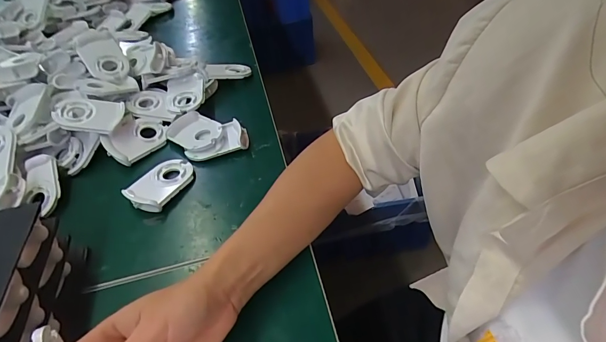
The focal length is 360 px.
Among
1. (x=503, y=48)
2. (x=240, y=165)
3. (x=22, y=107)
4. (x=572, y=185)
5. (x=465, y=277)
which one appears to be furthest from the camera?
(x=22, y=107)

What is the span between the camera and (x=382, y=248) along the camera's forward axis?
1317 mm

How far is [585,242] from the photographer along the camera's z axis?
0.198 metres

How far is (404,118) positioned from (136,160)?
365 mm

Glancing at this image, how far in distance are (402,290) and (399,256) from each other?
81.1cm

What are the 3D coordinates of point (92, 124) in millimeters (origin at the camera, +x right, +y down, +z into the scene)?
(-284, -62, 484)

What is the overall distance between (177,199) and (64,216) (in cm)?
13.6

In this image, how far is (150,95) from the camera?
22.56 inches

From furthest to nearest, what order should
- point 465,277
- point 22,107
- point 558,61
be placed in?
point 22,107 > point 465,277 > point 558,61

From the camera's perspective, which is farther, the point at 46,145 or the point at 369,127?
the point at 46,145

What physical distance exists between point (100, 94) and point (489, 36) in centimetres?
51.4

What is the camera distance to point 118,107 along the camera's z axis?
50.9 cm

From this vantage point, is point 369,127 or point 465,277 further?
point 369,127

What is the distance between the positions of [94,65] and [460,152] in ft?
1.826

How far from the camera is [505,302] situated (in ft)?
0.786

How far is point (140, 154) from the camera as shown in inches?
19.43

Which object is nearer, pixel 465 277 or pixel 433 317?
pixel 465 277

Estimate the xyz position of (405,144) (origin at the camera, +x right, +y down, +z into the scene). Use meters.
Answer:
(0.092, -0.024, 0.323)

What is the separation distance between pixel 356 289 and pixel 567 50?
125.4 centimetres

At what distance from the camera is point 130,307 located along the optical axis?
268 mm

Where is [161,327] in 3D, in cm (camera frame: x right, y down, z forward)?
(-9.6, 10.6, 24.4)

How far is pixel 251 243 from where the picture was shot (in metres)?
0.318

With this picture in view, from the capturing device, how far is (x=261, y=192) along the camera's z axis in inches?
16.94
